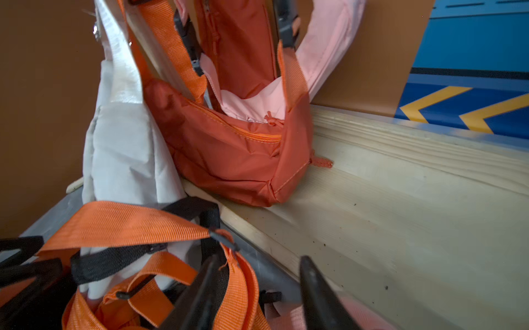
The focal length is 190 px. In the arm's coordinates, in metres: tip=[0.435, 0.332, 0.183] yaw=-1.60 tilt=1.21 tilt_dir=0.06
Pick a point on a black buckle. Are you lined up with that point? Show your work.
Black buckle: pixel (186, 31)
Spot straight below the gripper: (292, 308)
Offset right in the picture ≈ -0.071 m
Offset up in the picture ≈ 0.213 m
Picture right, in the arm's axes = (cos(yaw), sin(yaw)) = (cos(-1.60), sin(-1.60)) = (-0.029, -1.000)
Picture up, in the arm's axes = (-sin(yaw), cos(yaw)) = (1.000, -0.029)
Move = offset right · picture right + offset up · picture up = -0.071 · (-0.029, -1.000) + 0.213 · (1.000, -0.029) = (0.215, 0.065) m
New position = tip + move = (0.435, 0.332) + (0.215, 0.065) = (0.650, 0.397) m
Length of the move = √(0.215² + 0.065²) = 0.225 m
Lined up (within 0.02 m)? 0.225 ≥ 0.02, so no
